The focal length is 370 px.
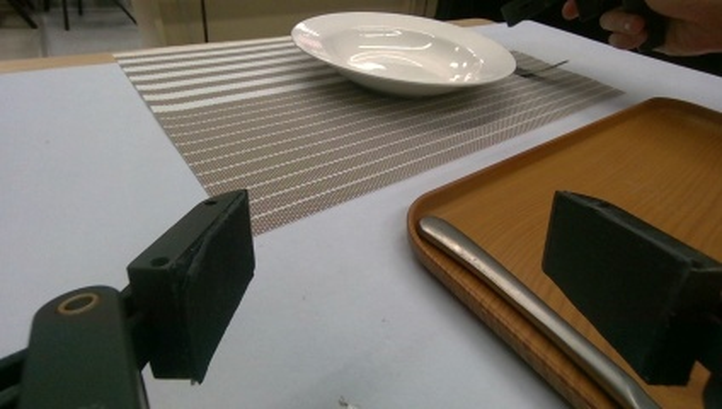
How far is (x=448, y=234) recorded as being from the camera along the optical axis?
0.186 metres

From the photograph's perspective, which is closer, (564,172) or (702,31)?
(564,172)

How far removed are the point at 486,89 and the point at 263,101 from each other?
224 millimetres

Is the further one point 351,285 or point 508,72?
point 508,72

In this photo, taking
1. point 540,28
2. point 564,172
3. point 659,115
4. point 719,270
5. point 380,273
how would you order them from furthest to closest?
point 540,28, point 659,115, point 564,172, point 380,273, point 719,270

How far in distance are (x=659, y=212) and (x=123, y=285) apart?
303 mm

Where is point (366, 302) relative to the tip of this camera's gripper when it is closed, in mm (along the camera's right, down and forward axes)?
(-7, 41, 52)

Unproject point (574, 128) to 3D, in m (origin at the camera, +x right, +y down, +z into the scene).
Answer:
(0.191, -0.068, 0.329)

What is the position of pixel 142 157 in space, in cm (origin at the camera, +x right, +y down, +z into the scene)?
(-13.7, -2.9, 22.9)

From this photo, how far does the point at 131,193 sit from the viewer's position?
0.203 metres

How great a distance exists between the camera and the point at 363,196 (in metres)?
0.222

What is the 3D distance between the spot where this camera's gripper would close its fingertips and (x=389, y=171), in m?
0.135

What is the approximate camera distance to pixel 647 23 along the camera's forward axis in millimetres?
346

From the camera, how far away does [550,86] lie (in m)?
0.408

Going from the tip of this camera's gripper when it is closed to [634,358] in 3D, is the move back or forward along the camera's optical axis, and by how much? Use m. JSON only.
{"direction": "back", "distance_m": 0.038}

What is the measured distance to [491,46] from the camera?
0.380 metres

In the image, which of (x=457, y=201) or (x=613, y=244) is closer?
(x=613, y=244)

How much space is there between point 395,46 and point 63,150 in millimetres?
327

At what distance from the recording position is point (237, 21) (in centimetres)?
142.9

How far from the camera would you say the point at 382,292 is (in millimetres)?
169

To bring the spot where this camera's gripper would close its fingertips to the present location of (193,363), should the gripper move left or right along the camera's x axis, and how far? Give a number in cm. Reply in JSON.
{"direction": "left", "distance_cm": 4.0}

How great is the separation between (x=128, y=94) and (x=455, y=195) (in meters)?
0.265

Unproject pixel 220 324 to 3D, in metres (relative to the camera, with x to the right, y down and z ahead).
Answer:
(-0.030, 0.025, 0.078)

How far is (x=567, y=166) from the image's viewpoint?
0.872 feet

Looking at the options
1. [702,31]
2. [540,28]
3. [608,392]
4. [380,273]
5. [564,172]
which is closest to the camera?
[608,392]

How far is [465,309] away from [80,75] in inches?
13.98

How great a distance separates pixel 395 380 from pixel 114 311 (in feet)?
0.353
